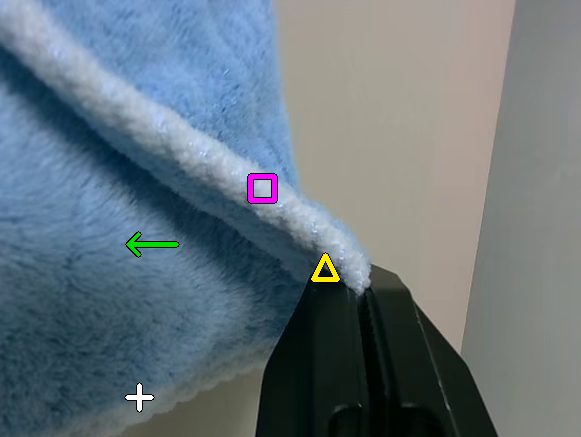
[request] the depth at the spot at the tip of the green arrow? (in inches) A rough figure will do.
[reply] 3
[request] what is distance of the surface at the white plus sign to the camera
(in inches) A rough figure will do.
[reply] 3
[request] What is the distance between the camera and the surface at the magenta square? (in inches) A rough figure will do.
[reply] 3
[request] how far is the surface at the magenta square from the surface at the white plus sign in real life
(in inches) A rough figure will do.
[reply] 2
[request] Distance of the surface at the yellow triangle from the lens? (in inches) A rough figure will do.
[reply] 3
